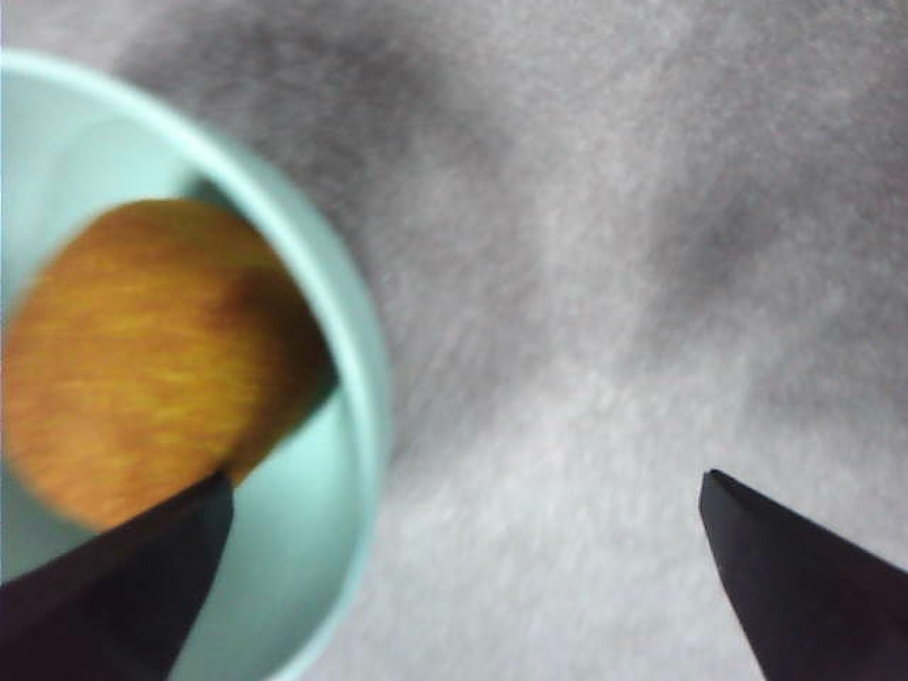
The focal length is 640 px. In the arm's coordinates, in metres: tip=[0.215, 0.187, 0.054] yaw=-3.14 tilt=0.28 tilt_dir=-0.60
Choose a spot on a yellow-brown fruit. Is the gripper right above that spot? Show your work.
Yellow-brown fruit: at (149, 355)
Where the gripper would land: (497, 437)
Offset right in the picture ≈ -0.051 m
Offset up in the picture ≈ 0.029 m
Picture right, in the arm's axes = (cos(yaw), sin(yaw)) = (cos(-3.14), sin(-3.14)) = (-1.000, -0.002)
Picture up, in the arm's axes = (-sin(yaw), cos(yaw)) = (0.002, -1.000)
Move = offset right * picture right + offset up * picture up = -0.051 * (-1.000, -0.002) + 0.029 * (0.002, -1.000) = (0.051, -0.029) m
Goal = tip + move = (0.215, 0.187) + (0.051, -0.029) = (0.266, 0.158) m
Length of the move = sqrt(0.051^2 + (-0.029)^2) = 0.059 m
Lined up (within 0.02 m)? 0.059 >= 0.02, so no
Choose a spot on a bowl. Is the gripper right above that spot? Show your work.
Bowl: at (363, 413)
Where the gripper would land: (497, 437)
Offset right in the picture ≈ -0.011 m
Offset up in the picture ≈ 0.024 m
Picture right, in the arm's axes = (cos(yaw), sin(yaw)) = (cos(-3.14), sin(-3.14)) = (-1.000, -0.002)
Picture up, in the arm's axes = (-sin(yaw), cos(yaw)) = (0.002, -1.000)
Move = offset right * picture right + offset up * picture up = -0.011 * (-1.000, -0.002) + 0.024 * (0.002, -1.000) = (0.011, -0.024) m
Goal = tip + move = (0.215, 0.187) + (0.011, -0.024) = (0.226, 0.163) m
Length of the move = sqrt(0.011^2 + (-0.024)^2) = 0.026 m
Lined up (within 0.02 m)? 0.026 >= 0.02, so no
